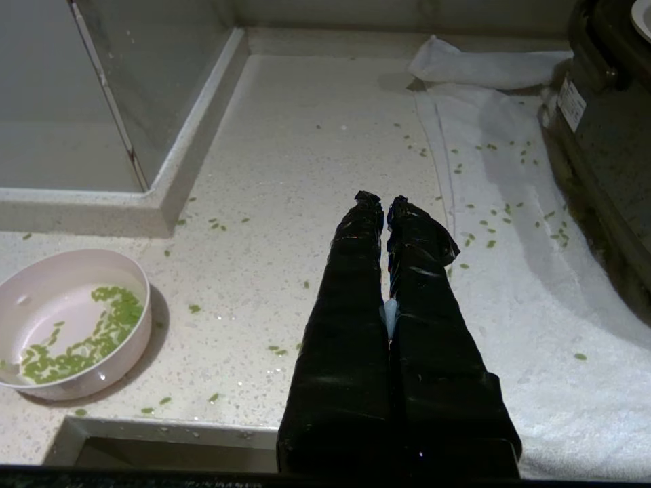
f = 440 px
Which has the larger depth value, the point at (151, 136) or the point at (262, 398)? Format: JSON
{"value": "point at (151, 136)"}

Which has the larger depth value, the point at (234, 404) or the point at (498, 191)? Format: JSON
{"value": "point at (498, 191)"}

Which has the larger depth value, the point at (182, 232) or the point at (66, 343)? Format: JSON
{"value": "point at (182, 232)"}

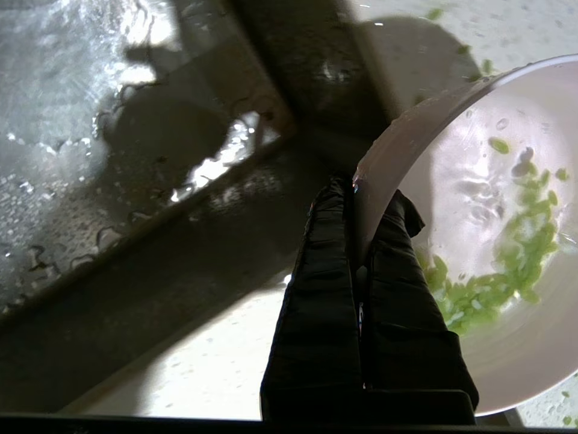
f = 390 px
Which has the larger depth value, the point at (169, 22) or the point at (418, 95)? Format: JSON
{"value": "point at (169, 22)"}

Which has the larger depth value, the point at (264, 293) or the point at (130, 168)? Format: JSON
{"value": "point at (130, 168)"}

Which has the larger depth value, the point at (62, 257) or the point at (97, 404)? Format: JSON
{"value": "point at (62, 257)"}

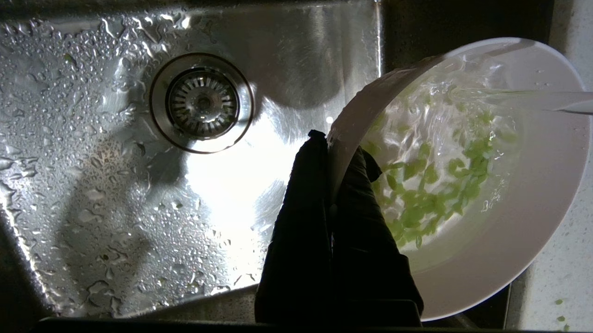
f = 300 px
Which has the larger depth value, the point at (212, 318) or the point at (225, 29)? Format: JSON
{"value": "point at (212, 318)"}

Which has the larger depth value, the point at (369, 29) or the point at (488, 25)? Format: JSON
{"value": "point at (369, 29)"}

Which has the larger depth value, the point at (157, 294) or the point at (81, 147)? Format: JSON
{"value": "point at (157, 294)"}

